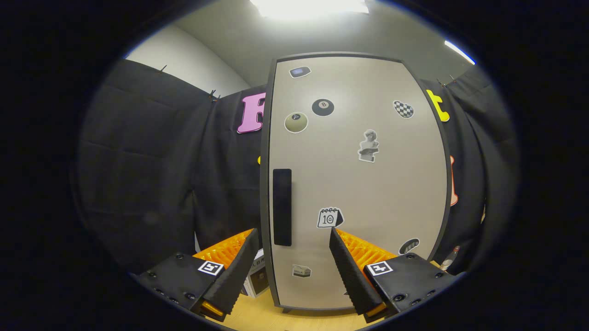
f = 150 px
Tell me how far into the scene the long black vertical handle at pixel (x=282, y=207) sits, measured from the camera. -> approx. 24.6 cm
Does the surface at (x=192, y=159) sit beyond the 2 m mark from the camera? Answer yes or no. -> no
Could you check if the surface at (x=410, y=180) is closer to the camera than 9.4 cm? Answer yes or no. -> no
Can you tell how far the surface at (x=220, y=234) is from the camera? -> approx. 80.6 cm
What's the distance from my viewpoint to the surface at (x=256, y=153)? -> approx. 79.1 cm
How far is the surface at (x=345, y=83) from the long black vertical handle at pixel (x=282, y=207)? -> approx. 30.9 cm
